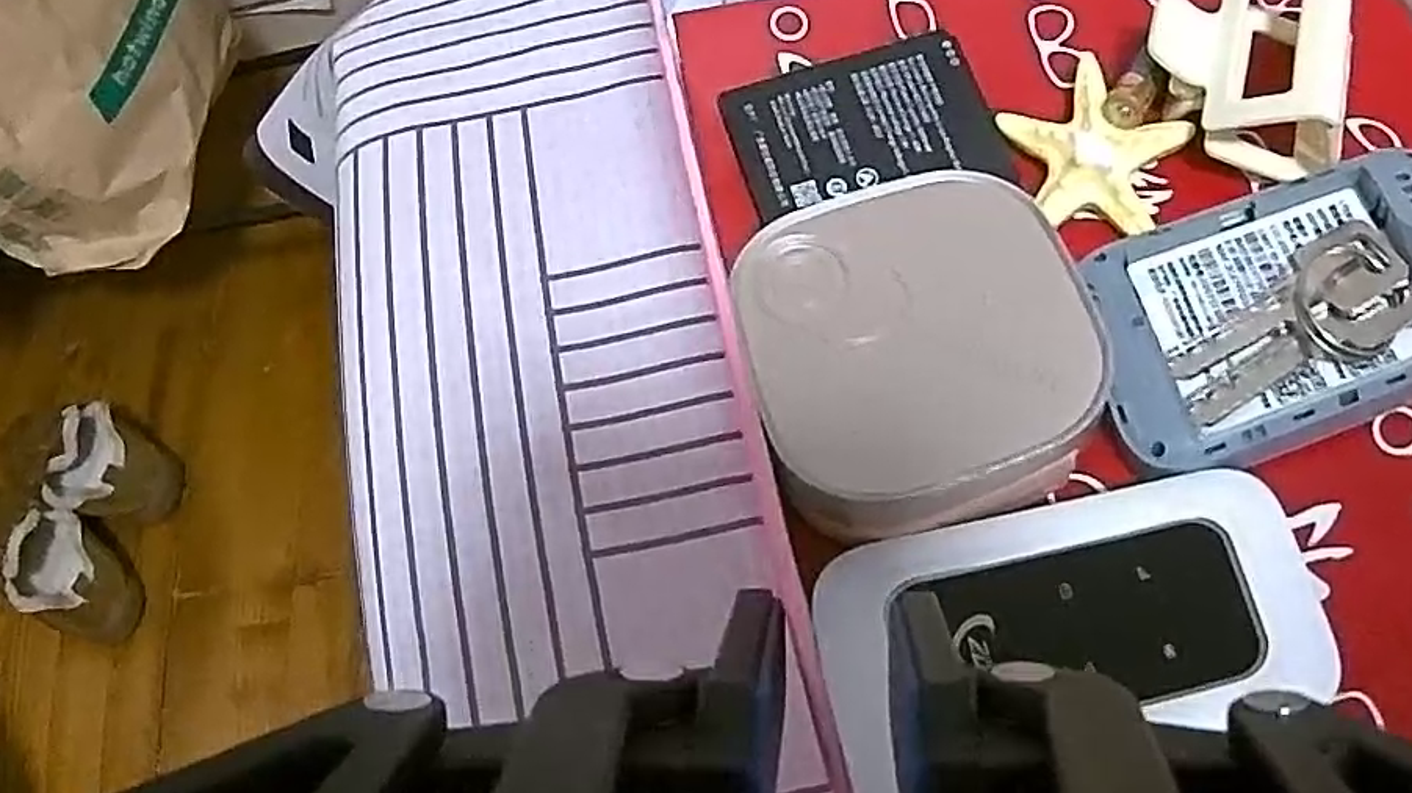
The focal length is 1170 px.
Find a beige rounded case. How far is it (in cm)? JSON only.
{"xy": [914, 346], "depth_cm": 23.7}
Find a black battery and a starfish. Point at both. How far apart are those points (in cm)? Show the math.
Black battery: pixel (860, 119), depth ≈ 28.5 cm
Starfish: pixel (1095, 150), depth ≈ 27.8 cm
Offset in the image plane ≈ 5.8 cm
Depth offset = 28.5 - 27.8 = 0.7 cm
Distance = √(offset in the image plane² + depth offset²) = √(5.8² + 0.7²) = 5.8 cm
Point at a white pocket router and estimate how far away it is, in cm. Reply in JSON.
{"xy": [1087, 620], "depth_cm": 21.5}
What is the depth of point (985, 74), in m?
0.300
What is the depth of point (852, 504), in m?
0.224
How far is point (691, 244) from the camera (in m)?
0.288
